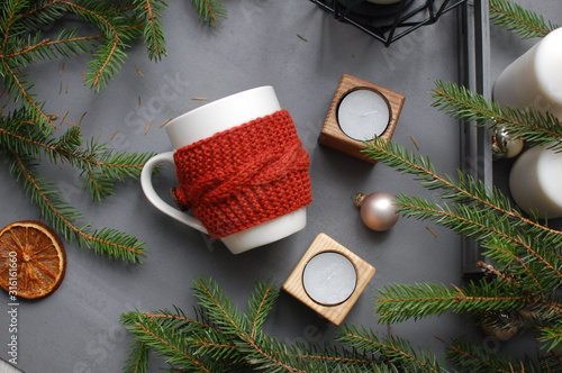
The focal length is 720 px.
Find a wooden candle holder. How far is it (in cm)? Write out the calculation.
Pixel: (311, 303)
Endpoints: (284, 290), (373, 267)
Apparent size = sqrt((373 - 284)^2 + (290 - 267)^2) = 92 px
Real size ≈ 6.8 cm
Distance = focal length * real size / apparent size = 720 * 6.8 / 92 = 53.2 cm
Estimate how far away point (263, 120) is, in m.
0.486
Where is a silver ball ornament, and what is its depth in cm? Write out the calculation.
Pixel: (378, 210)
Endpoints: (357, 194), (395, 223)
Apparent size = sqrt((395 - 357)^2 + (223 - 194)^2) = 48 px
Real size ≈ 3.5 cm
Distance = focal length * real size / apparent size = 720 * 3.5 / 48 = 52.5 cm
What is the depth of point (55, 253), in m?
0.549
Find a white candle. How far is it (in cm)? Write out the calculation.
Pixel: (329, 278)
Endpoints: (305, 287), (354, 270)
Apparent size = sqrt((354 - 305)^2 + (287 - 270)^2) = 52 px
Real size ≈ 3.9 cm
Distance = focal length * real size / apparent size = 720 * 3.9 / 52 = 54.0 cm
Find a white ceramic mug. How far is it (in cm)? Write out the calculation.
Pixel: (208, 128)
Endpoints: (206, 106), (248, 247)
Apparent size = sqrt((248 - 206)^2 + (247 - 106)^2) = 147 px
Real size ≈ 10.1 cm
Distance = focal length * real size / apparent size = 720 * 10.1 / 147 = 49.5 cm
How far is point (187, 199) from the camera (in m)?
0.507
